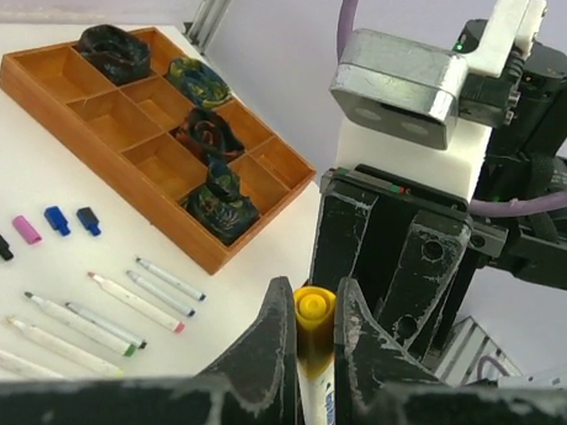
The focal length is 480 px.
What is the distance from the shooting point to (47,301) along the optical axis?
0.463 metres

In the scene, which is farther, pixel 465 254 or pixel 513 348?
pixel 513 348

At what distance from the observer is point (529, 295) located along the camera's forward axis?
735 mm

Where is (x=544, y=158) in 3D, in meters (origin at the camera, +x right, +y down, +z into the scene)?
(0.139, -0.029, 0.245)

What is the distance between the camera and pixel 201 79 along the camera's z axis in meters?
0.732

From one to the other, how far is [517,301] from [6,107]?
2.527 ft

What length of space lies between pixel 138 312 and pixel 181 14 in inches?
24.15

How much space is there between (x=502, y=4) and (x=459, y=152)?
2.06 inches

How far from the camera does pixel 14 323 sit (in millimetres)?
440

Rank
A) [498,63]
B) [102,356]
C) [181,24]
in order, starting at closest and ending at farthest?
[498,63] < [102,356] < [181,24]

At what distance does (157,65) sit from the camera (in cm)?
76.4

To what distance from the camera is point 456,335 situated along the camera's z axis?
0.757 m

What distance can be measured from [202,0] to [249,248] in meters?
0.523

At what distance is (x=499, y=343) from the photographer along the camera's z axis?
79.1cm

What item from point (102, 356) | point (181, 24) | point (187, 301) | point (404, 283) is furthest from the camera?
point (181, 24)

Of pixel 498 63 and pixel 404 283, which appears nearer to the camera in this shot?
pixel 498 63

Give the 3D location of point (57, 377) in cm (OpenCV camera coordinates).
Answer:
(-19.5, 14.3, 42.8)

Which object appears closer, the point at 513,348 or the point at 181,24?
the point at 513,348

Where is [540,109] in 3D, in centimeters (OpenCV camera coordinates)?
(12.2, -4.9, 21.9)

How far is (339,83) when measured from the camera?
0.159 metres

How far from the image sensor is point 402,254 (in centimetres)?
18.1

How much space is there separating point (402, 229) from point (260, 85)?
2.535 feet

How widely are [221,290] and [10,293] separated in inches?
8.50
